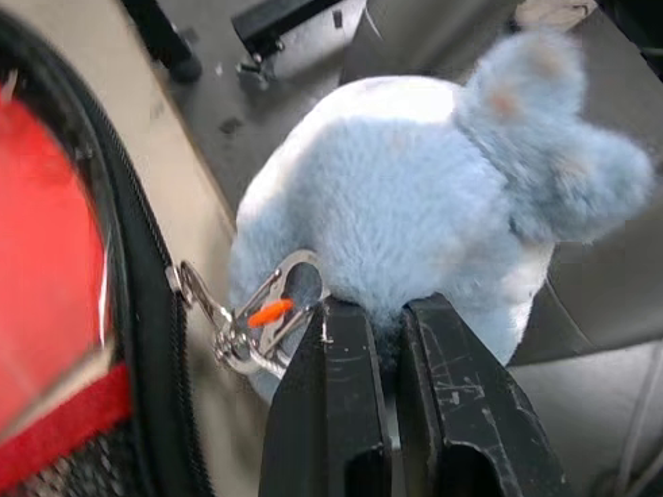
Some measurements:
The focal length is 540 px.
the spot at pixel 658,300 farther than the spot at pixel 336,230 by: 21 cm
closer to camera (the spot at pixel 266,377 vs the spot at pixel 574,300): the spot at pixel 266,377
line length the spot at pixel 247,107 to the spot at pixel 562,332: 73 cm
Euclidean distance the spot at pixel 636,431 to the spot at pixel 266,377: 88 cm
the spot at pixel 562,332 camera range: 37 cm
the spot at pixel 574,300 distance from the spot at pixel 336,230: 31 cm
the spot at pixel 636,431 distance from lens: 80 cm
